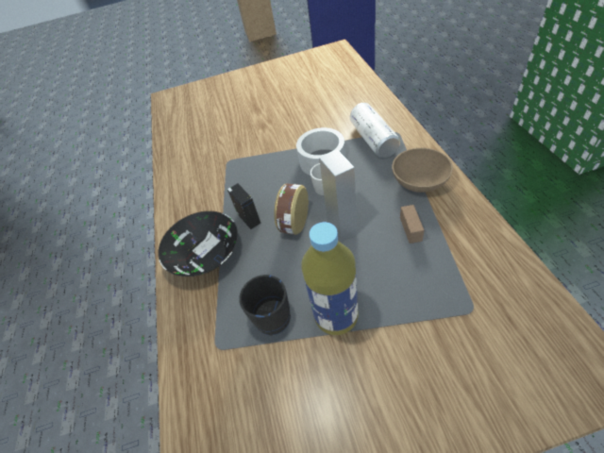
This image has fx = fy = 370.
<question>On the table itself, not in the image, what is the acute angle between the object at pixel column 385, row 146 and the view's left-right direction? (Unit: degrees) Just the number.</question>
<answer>71</answer>
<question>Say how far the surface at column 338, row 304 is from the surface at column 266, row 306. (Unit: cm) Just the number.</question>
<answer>14.7</answer>
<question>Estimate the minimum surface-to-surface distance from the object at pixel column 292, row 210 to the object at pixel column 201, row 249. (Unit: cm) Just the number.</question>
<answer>6.3</answer>
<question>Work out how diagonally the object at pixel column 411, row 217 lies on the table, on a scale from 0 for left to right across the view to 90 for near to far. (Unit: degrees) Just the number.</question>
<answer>84</answer>
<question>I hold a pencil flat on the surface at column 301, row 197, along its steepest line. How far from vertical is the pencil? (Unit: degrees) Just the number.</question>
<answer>2</answer>
